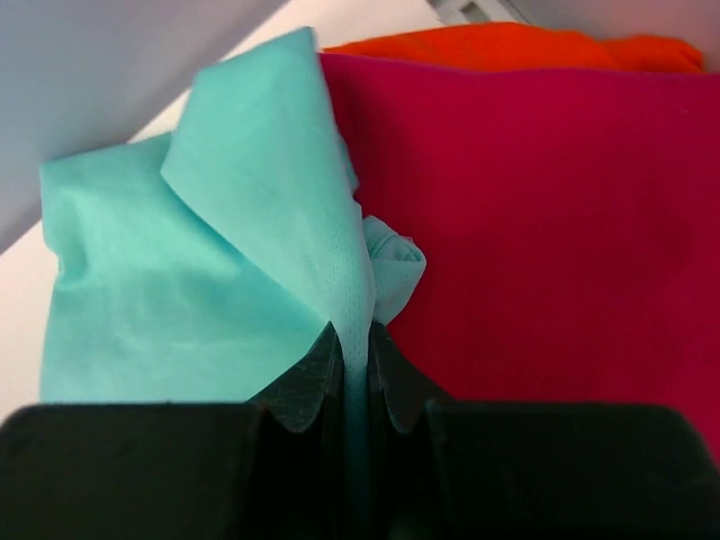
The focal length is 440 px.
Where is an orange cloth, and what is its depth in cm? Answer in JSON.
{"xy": [493, 45], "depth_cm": 22.5}
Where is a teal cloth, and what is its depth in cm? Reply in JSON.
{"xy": [226, 272], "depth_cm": 20.9}
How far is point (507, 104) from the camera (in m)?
0.211
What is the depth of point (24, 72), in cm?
20.1
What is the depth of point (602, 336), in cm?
19.9
